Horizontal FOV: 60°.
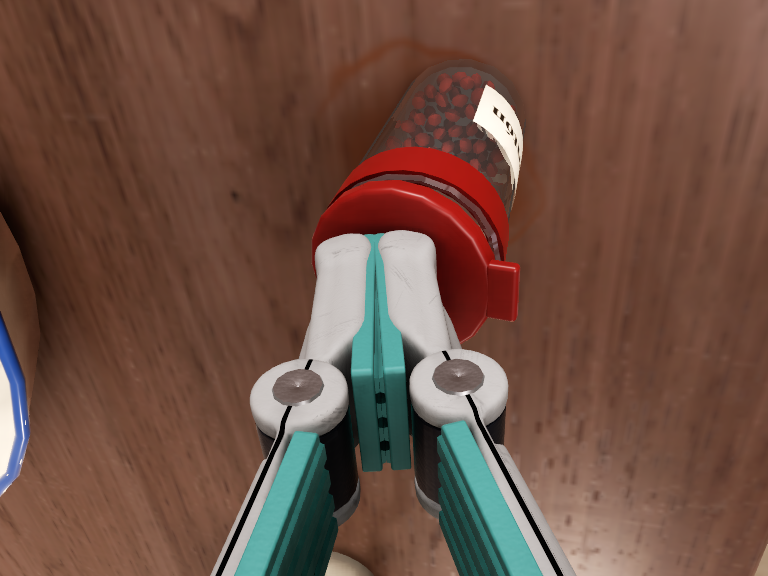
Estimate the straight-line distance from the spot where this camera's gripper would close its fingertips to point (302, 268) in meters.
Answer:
0.15

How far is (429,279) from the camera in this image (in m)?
0.13

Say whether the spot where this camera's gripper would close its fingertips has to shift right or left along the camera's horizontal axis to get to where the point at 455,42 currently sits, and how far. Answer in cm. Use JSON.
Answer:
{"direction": "right", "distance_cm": 2.4}

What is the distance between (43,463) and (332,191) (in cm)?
28.6

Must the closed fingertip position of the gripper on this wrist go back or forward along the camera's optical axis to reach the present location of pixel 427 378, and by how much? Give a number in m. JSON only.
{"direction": "back", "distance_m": 0.035}

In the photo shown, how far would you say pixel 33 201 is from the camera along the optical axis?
292 millimetres

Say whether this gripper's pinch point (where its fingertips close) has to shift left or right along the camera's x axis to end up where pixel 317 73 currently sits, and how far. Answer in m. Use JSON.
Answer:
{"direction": "left", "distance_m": 0.022}

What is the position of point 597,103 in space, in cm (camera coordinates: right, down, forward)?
(6.8, -5.9, 21.3)

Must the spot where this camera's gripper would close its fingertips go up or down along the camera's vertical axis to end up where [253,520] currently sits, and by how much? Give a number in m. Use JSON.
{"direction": "down", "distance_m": 0.023}

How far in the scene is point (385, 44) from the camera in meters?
0.22

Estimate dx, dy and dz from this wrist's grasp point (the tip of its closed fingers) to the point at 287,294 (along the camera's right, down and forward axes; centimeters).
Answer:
(-4.1, -0.3, 15.2)

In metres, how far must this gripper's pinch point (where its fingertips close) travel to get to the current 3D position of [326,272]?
0.01

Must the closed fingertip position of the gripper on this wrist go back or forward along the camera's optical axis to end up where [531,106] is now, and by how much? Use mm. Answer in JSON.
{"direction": "forward", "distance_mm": 82}

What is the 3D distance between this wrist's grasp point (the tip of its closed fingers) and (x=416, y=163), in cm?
3.6

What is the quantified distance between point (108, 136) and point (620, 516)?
283mm

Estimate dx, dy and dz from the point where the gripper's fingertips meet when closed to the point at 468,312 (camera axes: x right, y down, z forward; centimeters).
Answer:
(2.0, -0.1, 1.1)

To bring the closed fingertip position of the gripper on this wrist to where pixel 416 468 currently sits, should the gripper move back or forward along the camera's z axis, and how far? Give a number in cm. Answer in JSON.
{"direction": "back", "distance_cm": 2.7}

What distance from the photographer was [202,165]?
261 millimetres

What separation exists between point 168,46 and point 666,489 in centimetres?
27.6

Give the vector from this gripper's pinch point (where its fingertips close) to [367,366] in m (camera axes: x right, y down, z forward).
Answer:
(-0.002, 0.007, -0.031)
